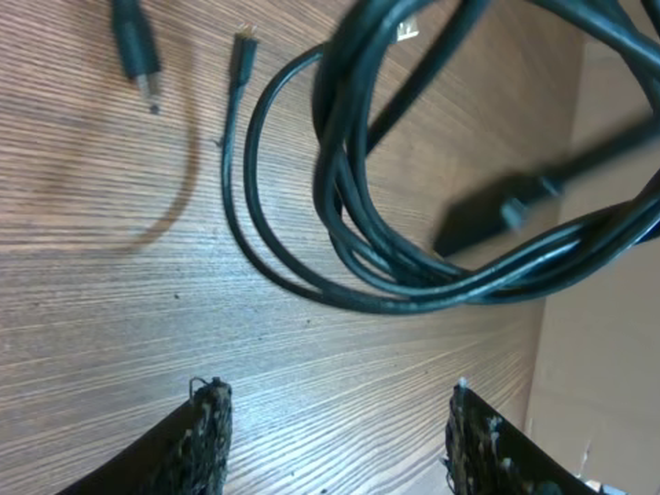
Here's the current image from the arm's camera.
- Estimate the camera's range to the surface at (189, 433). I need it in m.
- 0.070 metres
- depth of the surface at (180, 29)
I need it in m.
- 0.215 metres
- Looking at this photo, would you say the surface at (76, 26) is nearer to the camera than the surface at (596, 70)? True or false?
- True
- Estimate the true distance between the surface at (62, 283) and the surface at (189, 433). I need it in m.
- 0.152 metres
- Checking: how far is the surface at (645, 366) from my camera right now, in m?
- 0.720 metres
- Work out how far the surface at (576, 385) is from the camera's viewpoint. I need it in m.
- 0.786 metres
